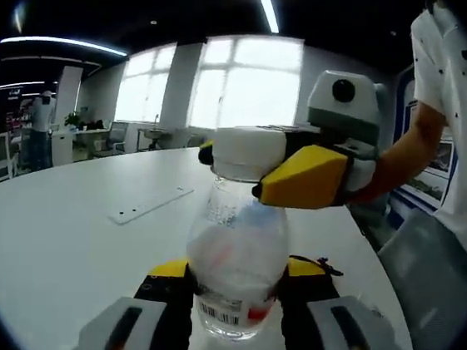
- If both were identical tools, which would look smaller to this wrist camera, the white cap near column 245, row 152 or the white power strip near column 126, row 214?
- the white power strip
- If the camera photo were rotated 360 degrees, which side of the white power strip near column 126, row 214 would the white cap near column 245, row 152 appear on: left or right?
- right
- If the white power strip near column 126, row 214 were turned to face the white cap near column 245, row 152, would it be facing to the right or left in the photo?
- right
